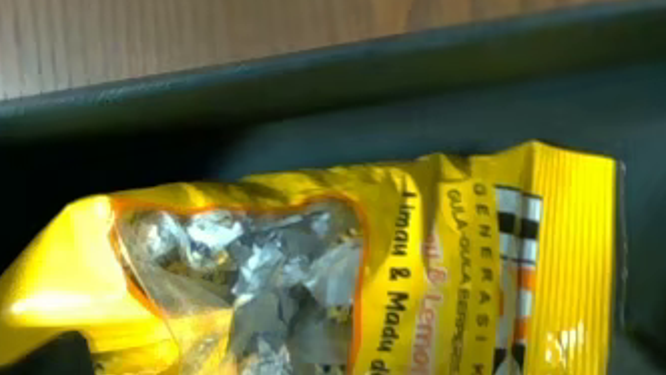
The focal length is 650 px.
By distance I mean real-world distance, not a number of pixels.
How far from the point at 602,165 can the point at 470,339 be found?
62 millimetres

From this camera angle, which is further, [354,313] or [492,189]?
[492,189]

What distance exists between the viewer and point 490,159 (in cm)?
16.6

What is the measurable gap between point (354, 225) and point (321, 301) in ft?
0.054

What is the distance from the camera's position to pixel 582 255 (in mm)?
164

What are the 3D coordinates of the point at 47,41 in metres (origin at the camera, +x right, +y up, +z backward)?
(-0.078, 0.040, -0.175)

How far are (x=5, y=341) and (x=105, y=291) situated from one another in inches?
0.81

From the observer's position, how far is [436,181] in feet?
0.486

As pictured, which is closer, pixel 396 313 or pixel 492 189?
pixel 396 313

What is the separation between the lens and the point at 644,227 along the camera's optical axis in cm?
17.5

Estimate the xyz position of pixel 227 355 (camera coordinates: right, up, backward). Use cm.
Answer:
(-2.0, -3.1, -12.5)

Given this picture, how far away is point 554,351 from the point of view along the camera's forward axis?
0.514 feet

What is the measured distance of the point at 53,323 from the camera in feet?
0.402

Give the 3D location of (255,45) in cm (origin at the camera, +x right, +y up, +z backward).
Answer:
(-2.1, 3.9, -17.6)

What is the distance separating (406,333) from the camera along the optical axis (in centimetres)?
13.6

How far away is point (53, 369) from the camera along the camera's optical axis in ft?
0.278

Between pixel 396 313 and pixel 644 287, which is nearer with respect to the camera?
pixel 396 313

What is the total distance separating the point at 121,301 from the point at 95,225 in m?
0.015

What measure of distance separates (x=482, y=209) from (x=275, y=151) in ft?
0.187

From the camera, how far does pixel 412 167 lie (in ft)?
0.490

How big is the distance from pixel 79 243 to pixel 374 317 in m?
0.059
